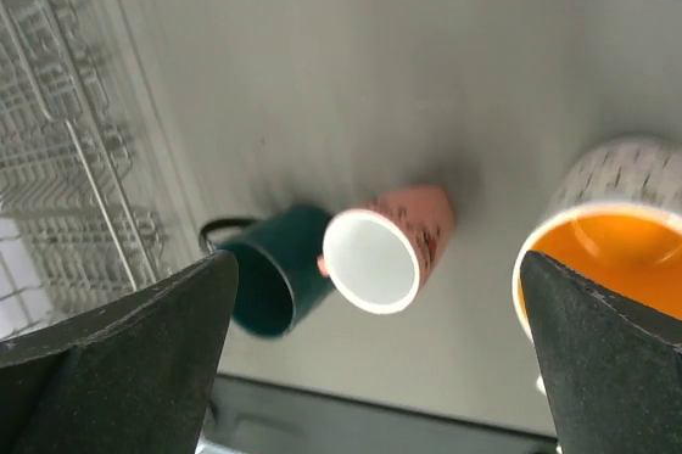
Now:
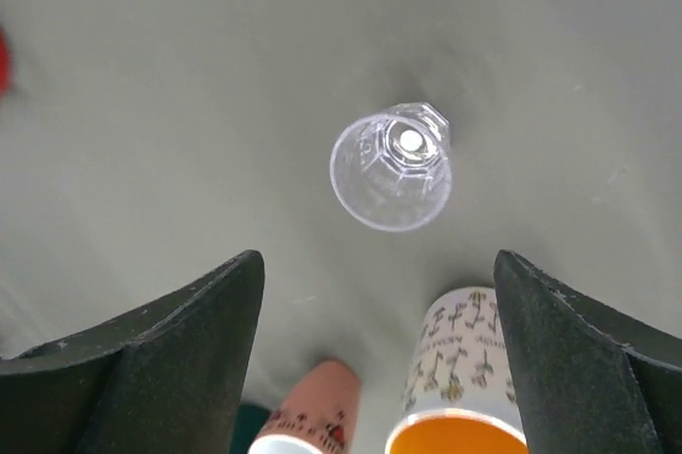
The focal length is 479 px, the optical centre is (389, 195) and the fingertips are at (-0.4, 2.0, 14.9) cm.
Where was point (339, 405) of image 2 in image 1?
[437, 224]
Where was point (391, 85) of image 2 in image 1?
out of view
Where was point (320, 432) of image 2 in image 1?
[417, 234]
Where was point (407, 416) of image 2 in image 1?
[569, 211]
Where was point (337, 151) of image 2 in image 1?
out of view
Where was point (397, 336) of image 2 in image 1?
[528, 174]
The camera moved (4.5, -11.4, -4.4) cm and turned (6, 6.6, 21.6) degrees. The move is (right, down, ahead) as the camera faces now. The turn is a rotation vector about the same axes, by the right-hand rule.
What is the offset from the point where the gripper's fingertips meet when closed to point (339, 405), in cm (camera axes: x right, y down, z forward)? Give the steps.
In image 1: (437, 224)
Lens distortion: small
With the camera's turn undone = (437, 224) rotated by (-6, -6.6, -21.6) degrees = (400, 264)
Disparity in y = 264 − 405 = -141 px
Pixels from centre = 264 − 195 = 69 px
Depth = (focal length × move down − pixels from centre × move ahead) / disparity = (479 × (-11.4) − 69 × (-4.4)) / (-141) = (-5460.6 − (-303.6)) / (-141) = -5157 / (-141) = 36.6 cm
Right of the camera ≈ -3.9 cm
Down from the camera ≈ 16.3 cm
From the fingertips = (right, down, depth) − fingertips = (-3.9, 16.3, 36.6) − (-0.4, 2.0, 14.9) = (-3.5, 14.3, 21.7) cm
Is that point where the fingertips would close? no
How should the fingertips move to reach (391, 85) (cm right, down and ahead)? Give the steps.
In image 1: out of view, so can't triangulate
Depth by eye ≈ 30.1 cm
Right of the camera = (x − centre x) × depth / focal length = (391 − 389) × 30.1 / 479 = 0.1 cm
Down from the camera = (y − centre y) × depth / focal length = (85 − 195) × 30.1 / 479 = -6.9 cm
From the fingertips = (right, down, depth) − fingertips = (0.1, -6.9, 30.1) − (-0.4, 2.0, 14.9) = (0.5, -8.9, 15.2) cm
Is that point where the fingertips would close? no
